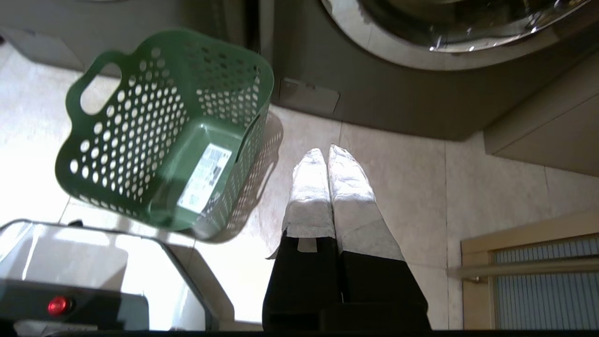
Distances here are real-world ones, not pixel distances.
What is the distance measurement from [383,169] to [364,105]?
200mm

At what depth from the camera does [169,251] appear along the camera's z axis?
533mm

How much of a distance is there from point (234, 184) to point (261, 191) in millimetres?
239

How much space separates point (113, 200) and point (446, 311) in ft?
2.763

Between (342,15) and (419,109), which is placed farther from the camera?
(419,109)

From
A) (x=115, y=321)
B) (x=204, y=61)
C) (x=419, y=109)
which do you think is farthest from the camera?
(x=419, y=109)

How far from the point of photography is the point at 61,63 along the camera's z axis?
90.5cm

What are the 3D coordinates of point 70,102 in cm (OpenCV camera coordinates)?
(-37.6, -10.4, 49.5)

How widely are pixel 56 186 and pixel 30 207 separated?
0.073 meters

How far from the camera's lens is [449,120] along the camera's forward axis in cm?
83.6

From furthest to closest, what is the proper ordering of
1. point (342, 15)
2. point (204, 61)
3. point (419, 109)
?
point (419, 109) > point (204, 61) > point (342, 15)

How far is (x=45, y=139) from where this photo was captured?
0.849 meters

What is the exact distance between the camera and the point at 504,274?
1.905 ft

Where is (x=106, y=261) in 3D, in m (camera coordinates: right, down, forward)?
(-0.326, 0.159, 0.507)

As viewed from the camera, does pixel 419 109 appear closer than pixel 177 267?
No

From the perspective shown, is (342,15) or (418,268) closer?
(342,15)

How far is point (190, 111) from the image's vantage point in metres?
0.839

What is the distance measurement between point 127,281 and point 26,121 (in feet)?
2.257

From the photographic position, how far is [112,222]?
0.778m

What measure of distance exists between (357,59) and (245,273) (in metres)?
0.576

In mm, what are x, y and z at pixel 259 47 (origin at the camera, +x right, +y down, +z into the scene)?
(-100, -290, 739)

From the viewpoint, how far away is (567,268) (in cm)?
46.2

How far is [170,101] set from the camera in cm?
74.9
